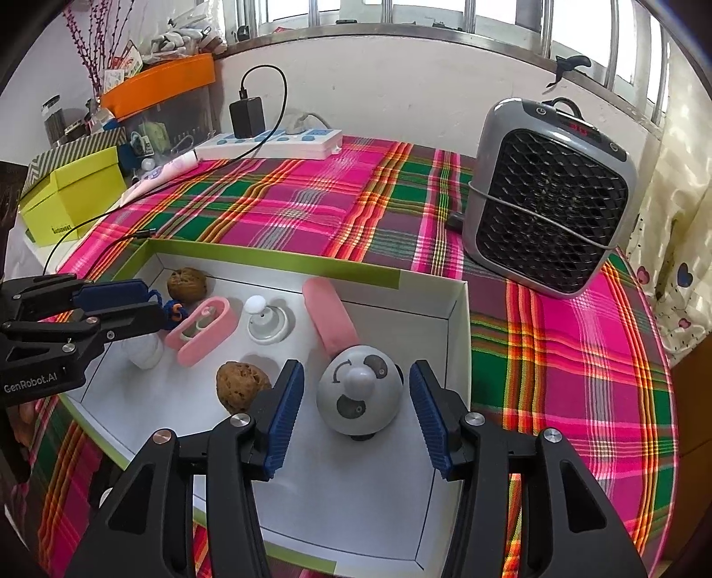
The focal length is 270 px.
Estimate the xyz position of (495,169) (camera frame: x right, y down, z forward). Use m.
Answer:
(0.088, -0.080, 0.139)

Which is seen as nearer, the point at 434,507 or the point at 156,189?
the point at 434,507

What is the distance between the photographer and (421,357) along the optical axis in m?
0.15

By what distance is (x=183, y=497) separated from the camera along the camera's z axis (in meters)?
0.05

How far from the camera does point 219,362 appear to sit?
0.15 m

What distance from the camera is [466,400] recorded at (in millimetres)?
100

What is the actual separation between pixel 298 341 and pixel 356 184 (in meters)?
0.20

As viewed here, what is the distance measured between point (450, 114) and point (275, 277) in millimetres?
428

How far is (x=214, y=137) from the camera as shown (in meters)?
0.40

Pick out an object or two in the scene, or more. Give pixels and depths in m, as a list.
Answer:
- grey panda-face ball (361, 396): 0.116 m

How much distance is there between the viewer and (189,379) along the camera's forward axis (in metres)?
0.14

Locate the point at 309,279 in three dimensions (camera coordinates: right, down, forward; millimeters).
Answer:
(-26, -11, 158)

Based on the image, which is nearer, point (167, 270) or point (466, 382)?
point (466, 382)

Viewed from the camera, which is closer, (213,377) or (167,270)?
(213,377)

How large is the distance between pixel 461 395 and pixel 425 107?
1.553 feet

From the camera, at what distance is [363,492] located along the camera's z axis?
104 mm

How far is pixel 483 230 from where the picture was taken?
0.17 m
